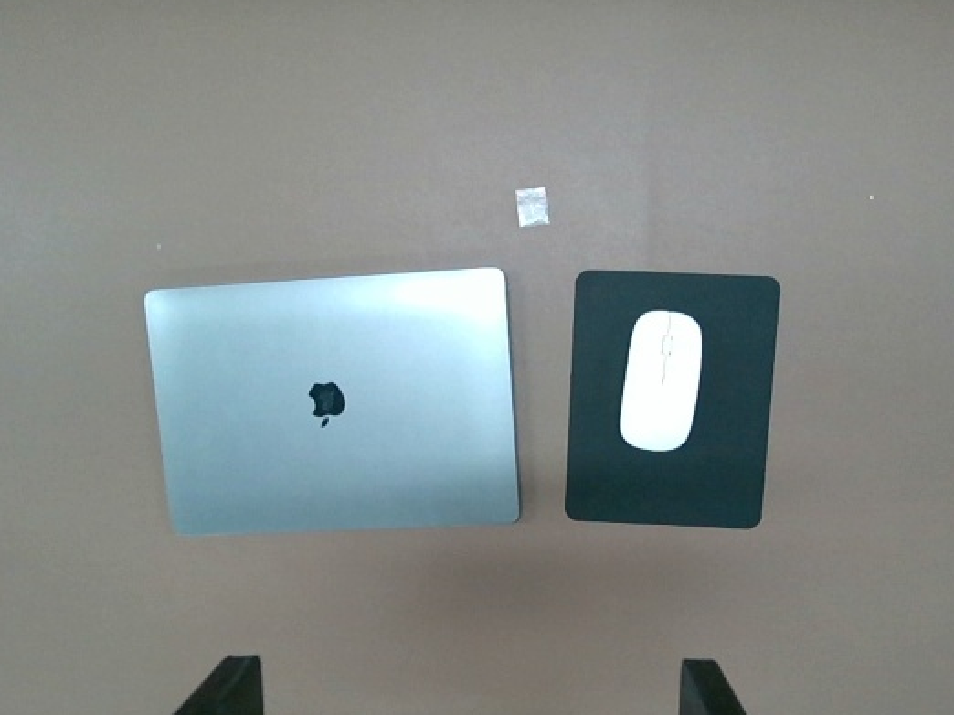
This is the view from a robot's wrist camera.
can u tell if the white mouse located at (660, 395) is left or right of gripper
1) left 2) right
2
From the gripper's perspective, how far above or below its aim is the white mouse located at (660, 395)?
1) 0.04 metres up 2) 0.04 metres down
1
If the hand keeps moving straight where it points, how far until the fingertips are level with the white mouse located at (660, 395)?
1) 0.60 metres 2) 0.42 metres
2
